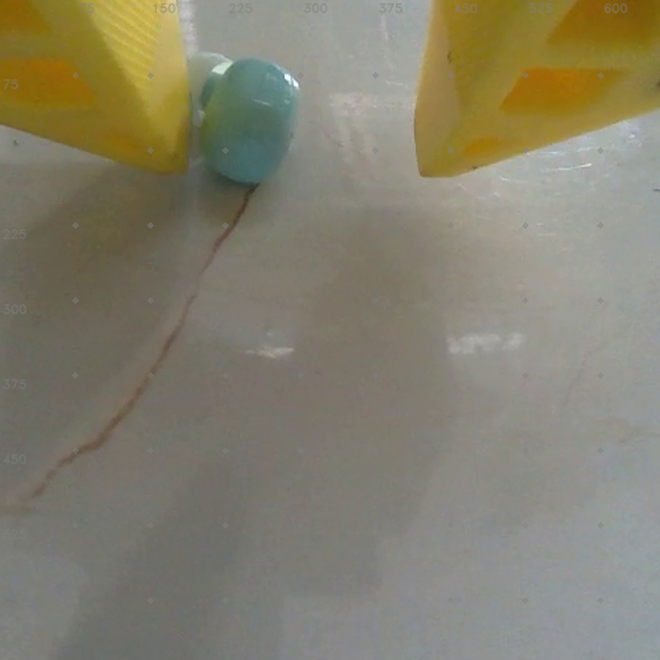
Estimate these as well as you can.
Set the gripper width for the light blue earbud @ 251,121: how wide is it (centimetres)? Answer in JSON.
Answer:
{"estimate_cm": 1.4}
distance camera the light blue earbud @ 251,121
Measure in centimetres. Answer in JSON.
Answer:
{"estimate_cm": 8.8}
